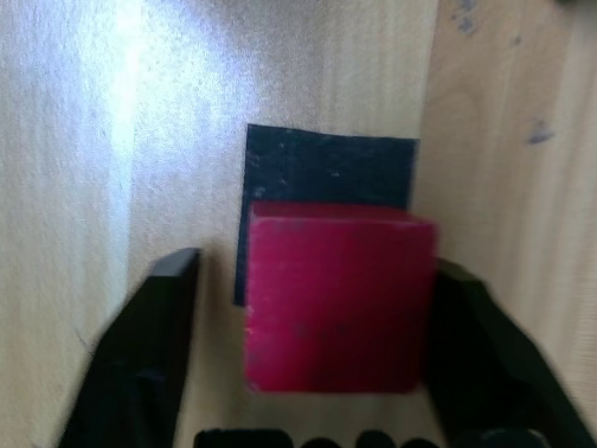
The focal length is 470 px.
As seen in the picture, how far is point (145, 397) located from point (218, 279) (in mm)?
59

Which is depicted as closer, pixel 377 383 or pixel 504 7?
pixel 377 383

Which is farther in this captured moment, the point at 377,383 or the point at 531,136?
the point at 531,136

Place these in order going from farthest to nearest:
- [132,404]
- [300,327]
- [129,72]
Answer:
[129,72] > [300,327] > [132,404]

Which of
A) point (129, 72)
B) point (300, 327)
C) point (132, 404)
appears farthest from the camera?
point (129, 72)

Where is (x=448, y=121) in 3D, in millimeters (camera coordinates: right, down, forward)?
(41, -28, 133)

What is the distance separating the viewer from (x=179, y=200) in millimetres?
129

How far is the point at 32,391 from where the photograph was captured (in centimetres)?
13.3

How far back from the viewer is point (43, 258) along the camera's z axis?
12.8cm

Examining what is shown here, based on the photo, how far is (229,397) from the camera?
0.14 m

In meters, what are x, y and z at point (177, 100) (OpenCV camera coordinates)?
(-0.033, -0.033, 0.125)

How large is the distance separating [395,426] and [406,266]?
0.07m

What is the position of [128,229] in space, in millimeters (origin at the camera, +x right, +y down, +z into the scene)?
(-48, 1, 129)

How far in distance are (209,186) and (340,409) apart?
3.09 inches

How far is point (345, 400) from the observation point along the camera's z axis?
0.14m

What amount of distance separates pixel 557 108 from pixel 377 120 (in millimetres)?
50

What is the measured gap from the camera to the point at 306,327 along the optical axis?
0.326 feet

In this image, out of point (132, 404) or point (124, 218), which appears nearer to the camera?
point (132, 404)

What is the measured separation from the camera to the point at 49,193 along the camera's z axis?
125 mm

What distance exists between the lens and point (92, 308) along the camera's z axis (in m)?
0.13

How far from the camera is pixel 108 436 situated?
65 mm

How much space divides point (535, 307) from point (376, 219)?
0.08 metres

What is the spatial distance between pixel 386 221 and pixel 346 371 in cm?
3.4
